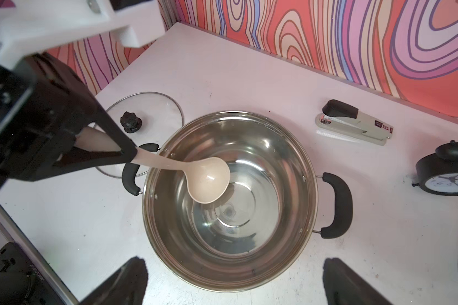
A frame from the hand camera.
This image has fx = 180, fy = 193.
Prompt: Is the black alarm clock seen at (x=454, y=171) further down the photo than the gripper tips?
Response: No.

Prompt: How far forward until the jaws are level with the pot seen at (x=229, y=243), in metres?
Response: Roughly 0.191 metres ahead of the tips.

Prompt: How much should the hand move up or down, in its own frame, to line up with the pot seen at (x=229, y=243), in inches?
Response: The TCP, moving up or down in the tool frame to center on the pot seen at (x=229, y=243), needs to go 7.8 inches down.

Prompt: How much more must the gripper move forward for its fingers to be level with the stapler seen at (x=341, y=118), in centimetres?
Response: Around 34.2 centimetres forward.

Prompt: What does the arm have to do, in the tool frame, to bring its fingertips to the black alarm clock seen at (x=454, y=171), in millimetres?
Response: Shift 351 millimetres to the right, 57 millimetres down and 204 millimetres forward.

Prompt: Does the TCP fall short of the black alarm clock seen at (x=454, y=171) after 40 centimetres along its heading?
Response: No.

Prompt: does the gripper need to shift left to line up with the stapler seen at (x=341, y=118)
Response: No.

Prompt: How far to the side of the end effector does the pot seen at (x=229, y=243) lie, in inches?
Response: Probably 0.7 inches to the left.

